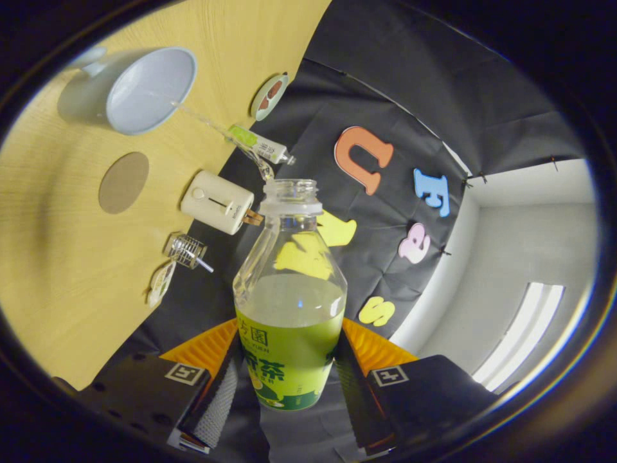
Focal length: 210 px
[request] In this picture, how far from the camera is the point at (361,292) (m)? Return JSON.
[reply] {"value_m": 0.972}
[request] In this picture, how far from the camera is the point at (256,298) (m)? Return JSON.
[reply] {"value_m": 0.088}
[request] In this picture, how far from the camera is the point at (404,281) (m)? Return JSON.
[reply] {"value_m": 1.065}
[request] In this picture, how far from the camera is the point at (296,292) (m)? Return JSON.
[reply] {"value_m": 0.088}
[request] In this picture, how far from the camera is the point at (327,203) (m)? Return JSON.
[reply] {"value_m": 0.845}
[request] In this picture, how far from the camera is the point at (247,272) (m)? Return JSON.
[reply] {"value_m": 0.096}
